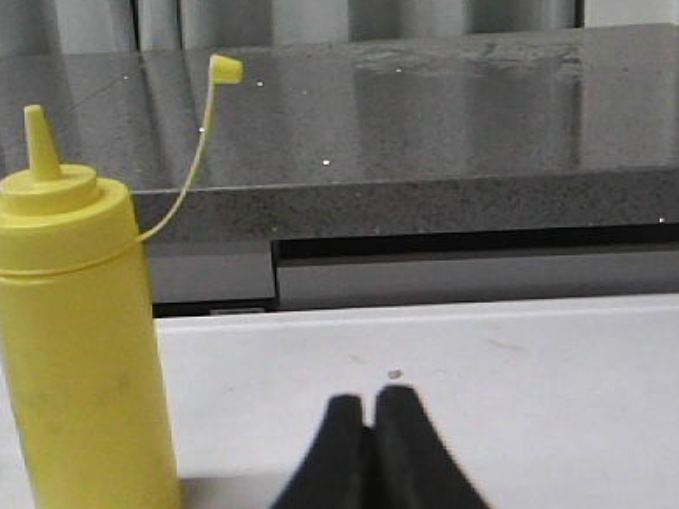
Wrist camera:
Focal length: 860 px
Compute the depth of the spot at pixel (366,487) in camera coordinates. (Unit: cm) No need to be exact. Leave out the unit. 9
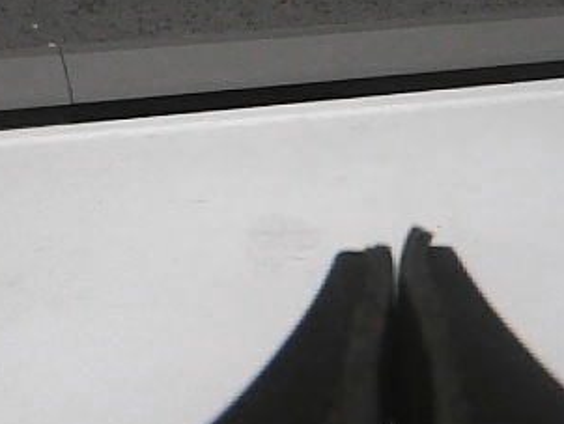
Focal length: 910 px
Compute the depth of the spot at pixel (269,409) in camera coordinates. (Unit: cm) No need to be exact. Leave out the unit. 8
